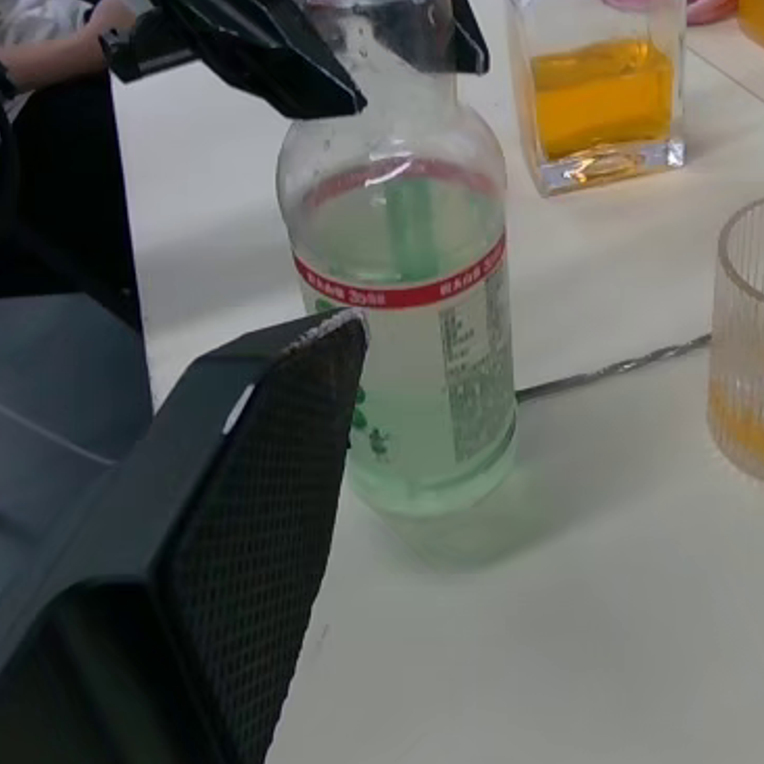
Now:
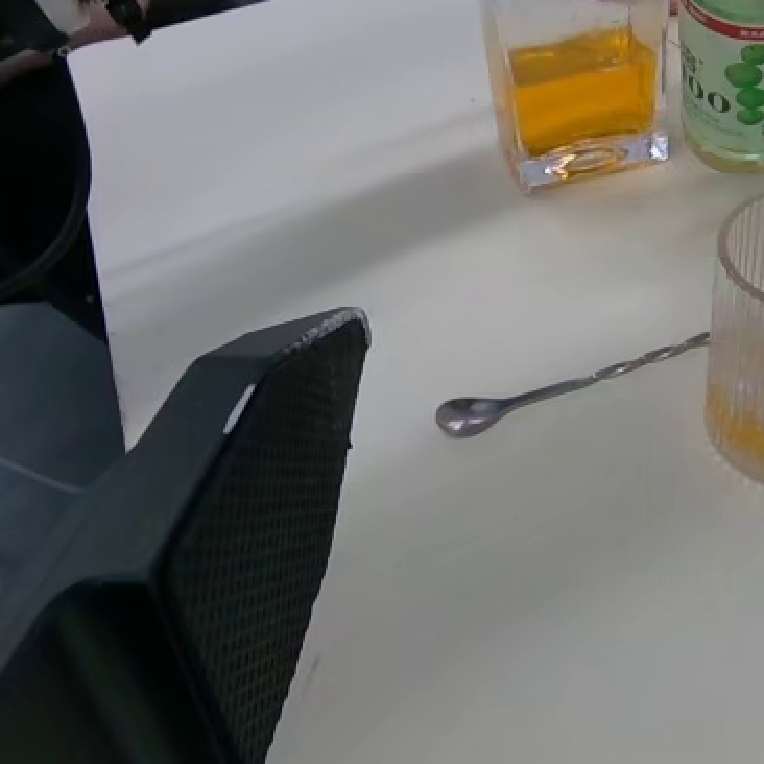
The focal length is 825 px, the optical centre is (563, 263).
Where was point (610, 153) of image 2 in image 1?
[628, 158]
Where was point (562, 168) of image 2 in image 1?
[581, 171]
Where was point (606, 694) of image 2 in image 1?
[599, 671]
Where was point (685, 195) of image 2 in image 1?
[699, 200]
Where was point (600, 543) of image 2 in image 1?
[600, 530]
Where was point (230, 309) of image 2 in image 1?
[258, 300]
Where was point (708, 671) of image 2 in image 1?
[698, 653]
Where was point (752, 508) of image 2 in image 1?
[749, 501]
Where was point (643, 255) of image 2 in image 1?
[655, 258]
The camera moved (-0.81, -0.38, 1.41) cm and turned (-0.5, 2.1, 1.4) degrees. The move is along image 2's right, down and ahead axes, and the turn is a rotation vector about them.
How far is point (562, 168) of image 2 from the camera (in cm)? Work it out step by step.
Same point in image 1: (581, 171)
Lens distortion: small
Without the rotation = (581, 171) rotated by (0.5, -2.1, -1.4) degrees = (548, 164)
Parallax in x = 548 - 562 = -14 px
Pixels from centre = 548 - 563 = -15 px
Depth = (focal length * move right - pixels from centre * move ahead) / parallax = (825 * (-0.81) - (-15) * 1.41) / (-14) = (-668.25 - (-21.15)) / (-14) = -647.1 / (-14) = 46.2 cm
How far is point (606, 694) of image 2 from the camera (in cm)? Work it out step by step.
Same point in image 1: (599, 671)
Lens distortion: small
Without the rotation = (599, 671) rotated by (0.5, -2.1, -1.4) degrees = (578, 661)
Parallax in y = 661 - 694 = -33 px
Pixels from centre = 661 - 263 = 398 px
Depth = (focal length * move down - pixels from centre * move ahead) / parallax = (825 * (-0.38) - 398 * 1.41) / (-33) = (-313.5 - 561.18) / (-33) = -874.68 / (-33) = 26.5 cm
